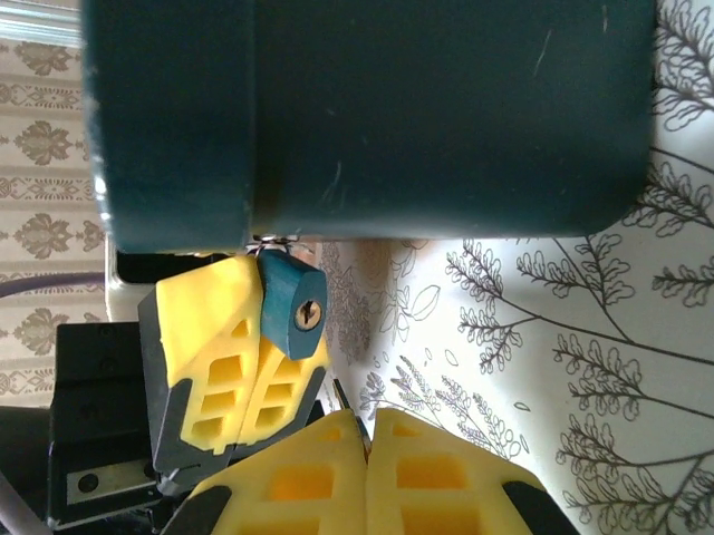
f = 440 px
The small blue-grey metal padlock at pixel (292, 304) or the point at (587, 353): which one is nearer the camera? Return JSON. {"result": "point at (587, 353)"}
